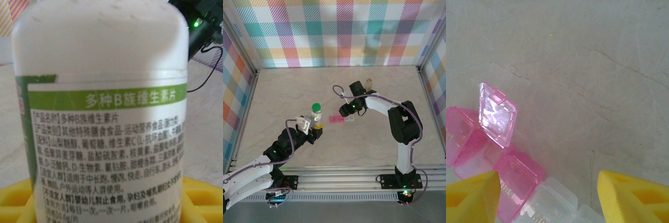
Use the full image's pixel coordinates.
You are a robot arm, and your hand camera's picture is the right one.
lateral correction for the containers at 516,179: 2cm left
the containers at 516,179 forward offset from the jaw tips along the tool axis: 2cm
